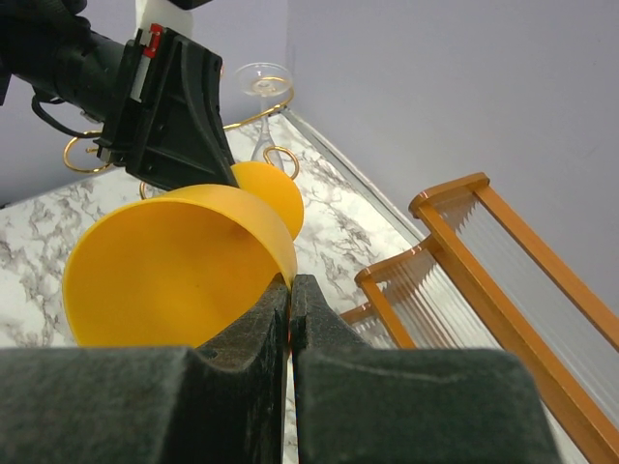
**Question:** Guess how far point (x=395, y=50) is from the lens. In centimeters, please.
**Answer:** 64.7 centimeters

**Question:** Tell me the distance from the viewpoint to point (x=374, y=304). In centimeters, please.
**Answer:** 48.9 centimeters

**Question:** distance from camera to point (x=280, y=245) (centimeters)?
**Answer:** 14.8 centimeters

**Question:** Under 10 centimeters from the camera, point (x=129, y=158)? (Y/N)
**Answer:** N

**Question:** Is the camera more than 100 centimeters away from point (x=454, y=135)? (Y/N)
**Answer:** N

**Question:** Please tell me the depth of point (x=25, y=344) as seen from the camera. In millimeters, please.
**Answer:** 569 millimeters

